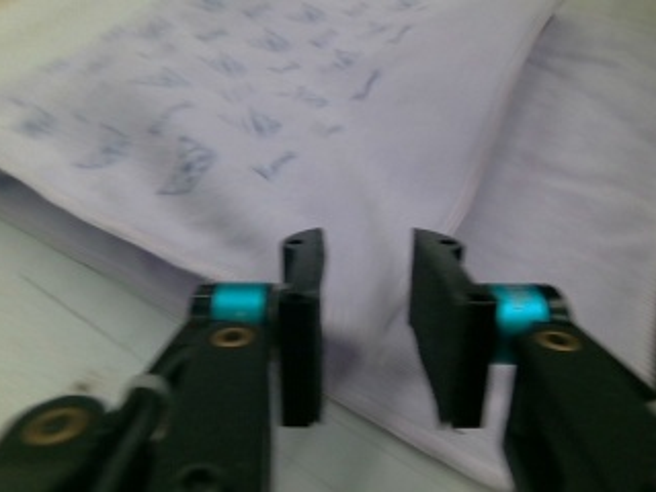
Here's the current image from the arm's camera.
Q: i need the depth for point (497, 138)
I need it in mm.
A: 261 millimetres
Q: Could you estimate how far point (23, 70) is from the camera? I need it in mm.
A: 317 millimetres
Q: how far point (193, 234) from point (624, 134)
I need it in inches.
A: 9.9 inches
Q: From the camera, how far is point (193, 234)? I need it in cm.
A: 19.9 centimetres
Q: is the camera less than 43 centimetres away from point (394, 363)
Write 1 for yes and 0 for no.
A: 1
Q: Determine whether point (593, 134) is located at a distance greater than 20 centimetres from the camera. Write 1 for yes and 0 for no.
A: 1
